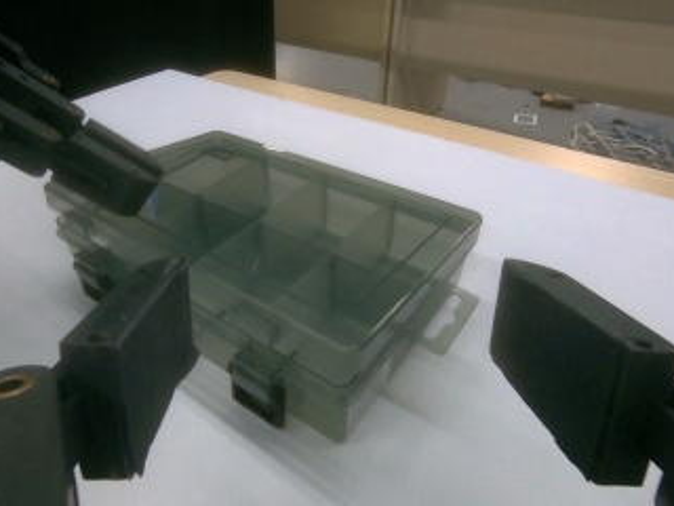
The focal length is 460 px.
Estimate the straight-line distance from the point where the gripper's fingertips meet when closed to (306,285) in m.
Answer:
0.103

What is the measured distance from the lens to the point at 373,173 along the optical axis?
377 mm

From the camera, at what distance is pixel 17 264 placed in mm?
274

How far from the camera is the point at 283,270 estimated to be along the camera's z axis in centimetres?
25.5

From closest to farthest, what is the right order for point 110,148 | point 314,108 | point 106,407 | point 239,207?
point 106,407
point 110,148
point 239,207
point 314,108

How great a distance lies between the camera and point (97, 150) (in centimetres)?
19.0

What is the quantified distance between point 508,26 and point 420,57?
1.011 ft

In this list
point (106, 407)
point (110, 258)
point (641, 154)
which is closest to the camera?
point (106, 407)

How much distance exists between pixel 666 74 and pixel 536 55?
348 millimetres

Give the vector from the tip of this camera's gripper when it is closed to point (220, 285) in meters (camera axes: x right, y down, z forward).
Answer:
(-0.048, 0.007, 0.073)

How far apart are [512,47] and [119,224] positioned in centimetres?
157.1

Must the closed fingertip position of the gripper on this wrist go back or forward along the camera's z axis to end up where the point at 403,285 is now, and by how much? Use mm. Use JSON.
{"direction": "forward", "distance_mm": 95}

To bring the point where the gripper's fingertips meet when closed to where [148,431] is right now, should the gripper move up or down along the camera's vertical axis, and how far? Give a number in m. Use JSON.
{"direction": "down", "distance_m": 0.022}

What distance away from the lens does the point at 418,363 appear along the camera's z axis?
22.7 centimetres

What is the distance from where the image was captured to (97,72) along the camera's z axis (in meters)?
0.909

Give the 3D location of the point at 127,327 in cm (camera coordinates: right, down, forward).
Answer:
(-3.1, 1.1, 6.6)

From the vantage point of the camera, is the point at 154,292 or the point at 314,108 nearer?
the point at 154,292

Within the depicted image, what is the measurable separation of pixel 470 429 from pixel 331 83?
82.88 inches

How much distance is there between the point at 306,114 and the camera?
47.1 cm

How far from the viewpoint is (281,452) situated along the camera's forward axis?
0.187 meters

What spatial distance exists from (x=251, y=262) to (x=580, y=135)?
84.53 inches

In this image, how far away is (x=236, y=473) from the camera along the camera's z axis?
180 millimetres

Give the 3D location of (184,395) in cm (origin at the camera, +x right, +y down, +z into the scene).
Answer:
(-7.1, 6.6, 20.6)

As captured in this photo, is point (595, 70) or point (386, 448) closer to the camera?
point (386, 448)

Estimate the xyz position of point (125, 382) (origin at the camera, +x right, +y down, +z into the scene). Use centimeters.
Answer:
(-3.1, 1.9, 6.4)

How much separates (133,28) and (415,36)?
40.28 inches

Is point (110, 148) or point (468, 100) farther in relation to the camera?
point (468, 100)
